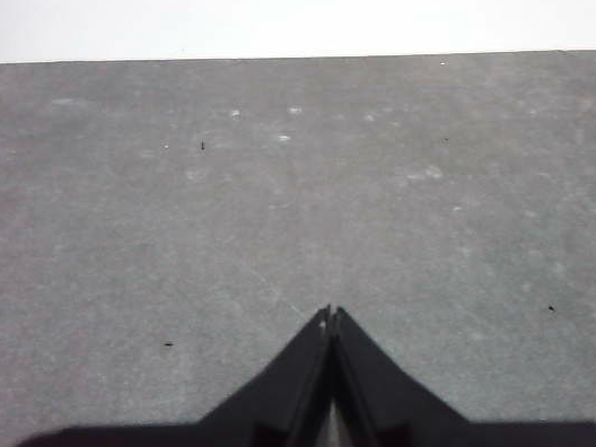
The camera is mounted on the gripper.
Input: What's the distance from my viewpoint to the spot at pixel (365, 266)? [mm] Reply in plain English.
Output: Seen from the camera, the spot at pixel (365, 266) lies at a depth of 329 millimeters.
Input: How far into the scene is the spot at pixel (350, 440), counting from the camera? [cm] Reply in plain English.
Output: The spot at pixel (350, 440) is at a depth of 10 centimeters.
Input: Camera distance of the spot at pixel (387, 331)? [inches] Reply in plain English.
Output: Along the camera's viewing axis, the spot at pixel (387, 331) is 11 inches out.
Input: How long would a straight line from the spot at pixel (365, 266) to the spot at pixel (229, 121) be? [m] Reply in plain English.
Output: Measured in 3D, the distance from the spot at pixel (365, 266) to the spot at pixel (229, 121) is 0.27 meters.
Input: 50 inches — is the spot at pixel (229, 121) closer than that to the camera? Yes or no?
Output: Yes.
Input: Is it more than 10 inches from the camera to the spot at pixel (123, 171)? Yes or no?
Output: Yes.
